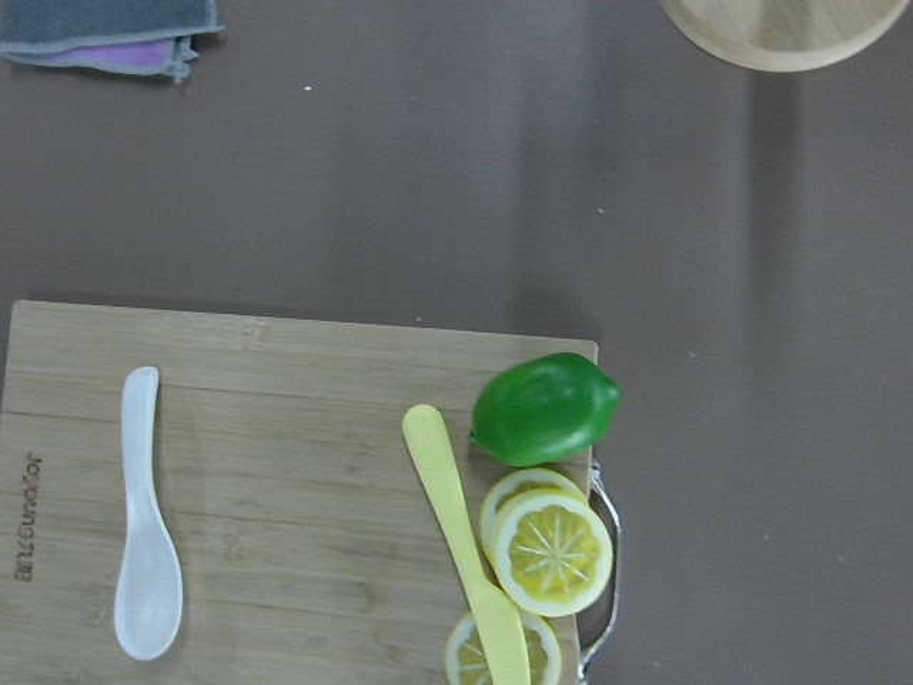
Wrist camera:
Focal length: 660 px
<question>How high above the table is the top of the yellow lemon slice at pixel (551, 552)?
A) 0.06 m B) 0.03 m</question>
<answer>B) 0.03 m</answer>
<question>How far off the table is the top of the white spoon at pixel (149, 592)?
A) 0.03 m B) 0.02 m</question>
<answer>A) 0.03 m</answer>
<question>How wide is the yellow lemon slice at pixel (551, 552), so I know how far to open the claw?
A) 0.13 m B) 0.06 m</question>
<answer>B) 0.06 m</answer>
